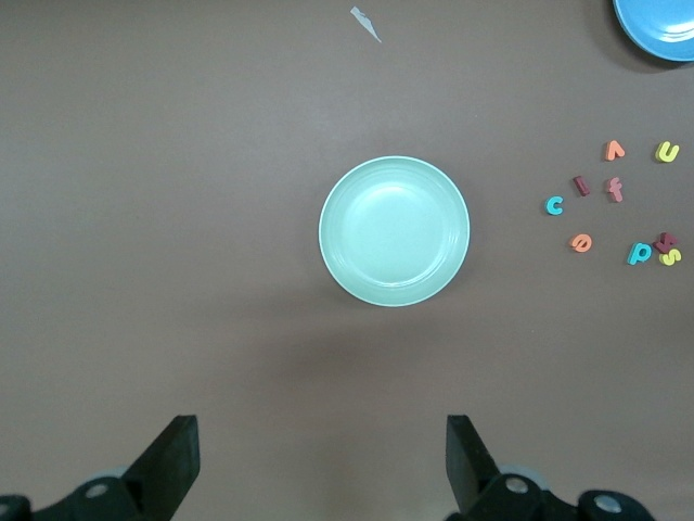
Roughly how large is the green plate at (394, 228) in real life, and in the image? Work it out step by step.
Real size ≈ 19.4 cm
Edge pixels: (394, 156), (394, 305)
Apparent size = 305 - 156 = 149 px
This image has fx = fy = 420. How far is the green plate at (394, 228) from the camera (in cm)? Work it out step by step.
Distance = focal length * real size / apparent size = 420 * 19.4 / 149 = 54.7 cm
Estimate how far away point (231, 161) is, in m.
0.554
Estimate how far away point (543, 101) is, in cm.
54.8
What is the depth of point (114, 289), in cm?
57.9
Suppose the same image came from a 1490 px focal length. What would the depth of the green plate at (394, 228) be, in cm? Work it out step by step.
Distance = focal length * real size / apparent size = 1490 * 19.4 / 149 = 194.0 cm
